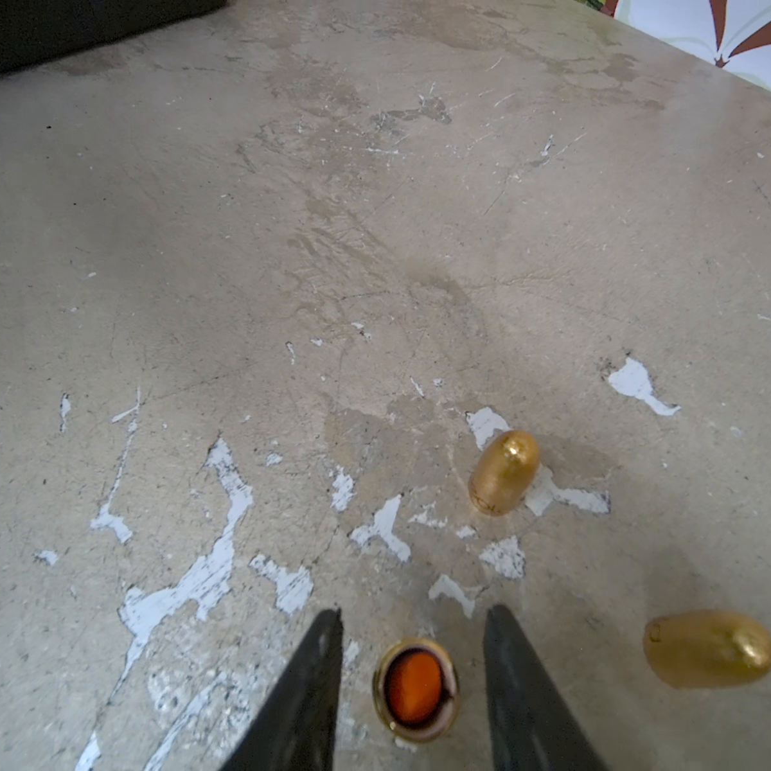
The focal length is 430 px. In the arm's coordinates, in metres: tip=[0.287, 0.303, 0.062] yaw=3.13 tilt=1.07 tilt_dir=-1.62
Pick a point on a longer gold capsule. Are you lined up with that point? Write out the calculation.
Longer gold capsule: pixel (509, 464)
Spot straight below the gripper: (399, 653)
Error right in the image ≈ 0.031 m
Error up in the image ≈ 0.046 m
Image right, in the arm's axes = (cos(yaw), sin(yaw)) = (cos(3.13), sin(3.13)) = (-1.000, 0.012)
Image up, in the arm's axes = (-sin(yaw), cos(yaw)) = (-0.012, -1.000)
Move = error right × image right + error up × image up = 0.031 × (-1.000, 0.012) + 0.046 × (-0.012, -1.000) = (-0.032, -0.046) m
New position = tip + move = (0.287, 0.303) + (-0.032, -0.046) = (0.255, 0.257) m
Distance to move = √((-0.032)² + (-0.046)²) = 0.056 m
Lined up (within 0.02 m)? 0.056 ≥ 0.02, so no
